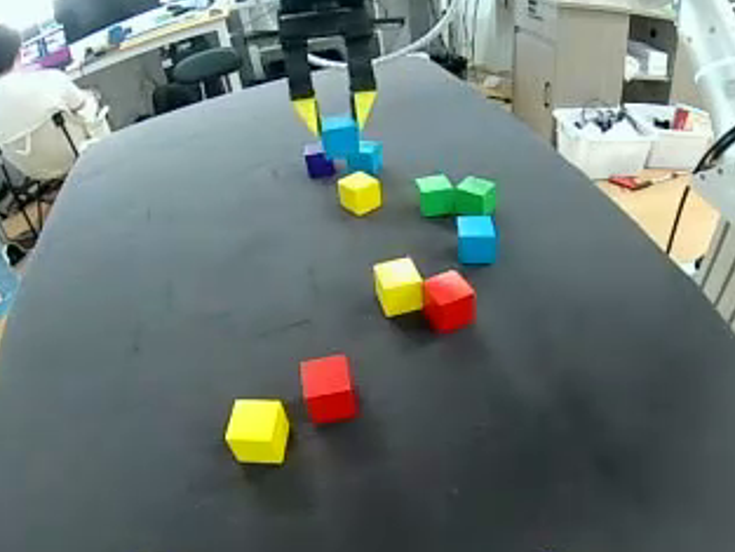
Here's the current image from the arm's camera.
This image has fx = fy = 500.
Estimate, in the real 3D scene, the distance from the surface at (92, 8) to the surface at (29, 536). 305.7 cm
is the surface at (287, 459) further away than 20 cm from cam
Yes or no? yes
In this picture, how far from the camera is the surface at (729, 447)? 26.4 cm
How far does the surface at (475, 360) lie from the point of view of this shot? 34.6 cm
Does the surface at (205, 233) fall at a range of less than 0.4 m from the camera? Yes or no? no
